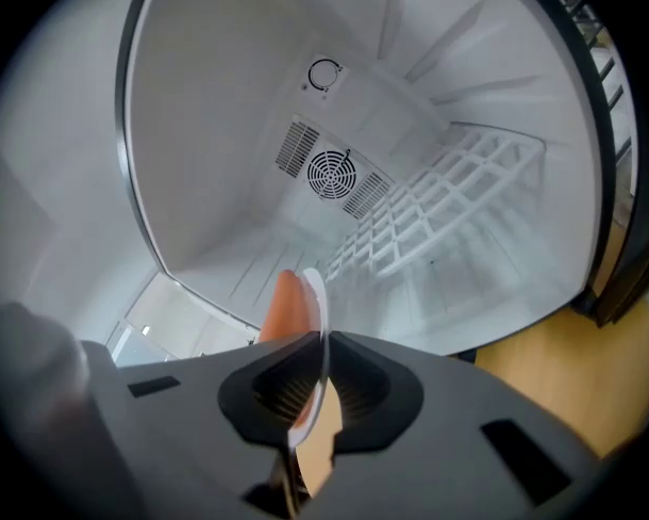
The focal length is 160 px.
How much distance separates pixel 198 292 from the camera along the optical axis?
0.209 metres

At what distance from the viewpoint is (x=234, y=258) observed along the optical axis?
26.7 cm

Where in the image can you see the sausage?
(287,304)

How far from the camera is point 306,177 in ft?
0.839

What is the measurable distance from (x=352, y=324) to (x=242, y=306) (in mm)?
211

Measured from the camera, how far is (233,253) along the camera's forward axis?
10.62 inches

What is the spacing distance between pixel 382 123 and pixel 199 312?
466.8 centimetres

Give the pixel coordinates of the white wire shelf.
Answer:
[436,213]

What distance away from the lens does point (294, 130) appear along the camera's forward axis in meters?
0.205

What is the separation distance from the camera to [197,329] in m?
3.110

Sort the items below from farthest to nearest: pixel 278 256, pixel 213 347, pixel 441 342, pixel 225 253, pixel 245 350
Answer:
pixel 213 347 > pixel 278 256 > pixel 225 253 > pixel 441 342 > pixel 245 350

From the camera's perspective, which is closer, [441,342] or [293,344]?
[293,344]

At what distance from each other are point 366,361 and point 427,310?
0.243 metres

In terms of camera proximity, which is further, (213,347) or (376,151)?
(213,347)

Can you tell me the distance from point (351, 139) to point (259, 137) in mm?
149

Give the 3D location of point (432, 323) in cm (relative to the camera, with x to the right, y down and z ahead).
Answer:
(17.6, 10.5, 22.8)

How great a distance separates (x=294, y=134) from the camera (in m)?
0.209

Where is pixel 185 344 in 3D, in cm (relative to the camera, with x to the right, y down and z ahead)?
(-315.0, 195.9, 278.8)

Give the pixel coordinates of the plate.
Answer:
(318, 297)

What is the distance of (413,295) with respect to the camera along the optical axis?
0.975 ft
